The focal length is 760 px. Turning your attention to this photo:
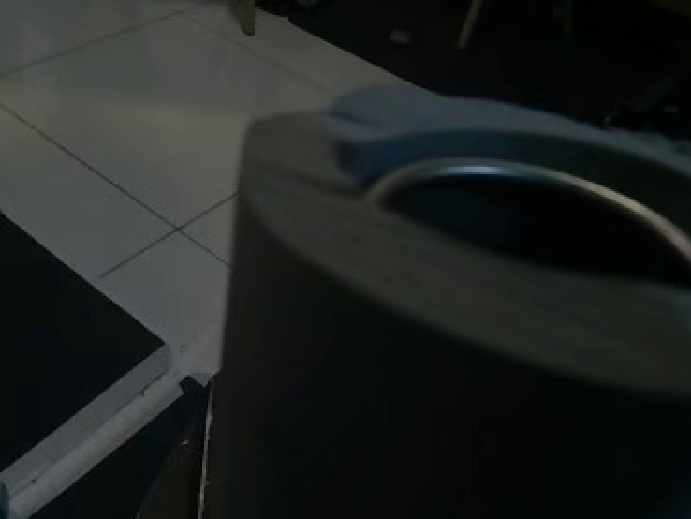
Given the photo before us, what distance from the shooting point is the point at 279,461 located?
0.248ft

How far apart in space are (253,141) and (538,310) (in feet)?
0.114

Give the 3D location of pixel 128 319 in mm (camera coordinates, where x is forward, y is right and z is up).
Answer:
(962, -281, -79)

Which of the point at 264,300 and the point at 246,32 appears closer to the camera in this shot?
the point at 264,300

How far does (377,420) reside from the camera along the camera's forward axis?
0.223 feet

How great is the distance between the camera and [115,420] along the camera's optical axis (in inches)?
33.39

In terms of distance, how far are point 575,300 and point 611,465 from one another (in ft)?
0.045

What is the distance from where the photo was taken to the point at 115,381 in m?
0.885

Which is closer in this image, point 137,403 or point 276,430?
point 276,430

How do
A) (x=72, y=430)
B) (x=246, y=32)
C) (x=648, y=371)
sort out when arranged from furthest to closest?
(x=246, y=32)
(x=72, y=430)
(x=648, y=371)

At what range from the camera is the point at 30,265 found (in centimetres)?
99.6

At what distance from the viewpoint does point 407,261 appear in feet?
0.224

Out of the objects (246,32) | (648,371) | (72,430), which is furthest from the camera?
(246,32)

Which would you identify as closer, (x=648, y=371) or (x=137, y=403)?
(x=648, y=371)

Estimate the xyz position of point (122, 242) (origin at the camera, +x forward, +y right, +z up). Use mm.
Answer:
(1080, -325, 23)

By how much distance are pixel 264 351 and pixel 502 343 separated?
0.023 metres

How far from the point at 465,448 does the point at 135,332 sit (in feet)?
3.046

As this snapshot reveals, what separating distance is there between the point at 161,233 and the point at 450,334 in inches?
42.90

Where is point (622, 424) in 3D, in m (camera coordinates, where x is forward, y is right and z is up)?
(0.064, 0.022, -0.013)

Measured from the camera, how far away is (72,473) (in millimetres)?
788

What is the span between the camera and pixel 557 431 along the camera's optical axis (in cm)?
6.5

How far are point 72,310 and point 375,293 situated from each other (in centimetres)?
96.2

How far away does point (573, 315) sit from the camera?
6.7 centimetres
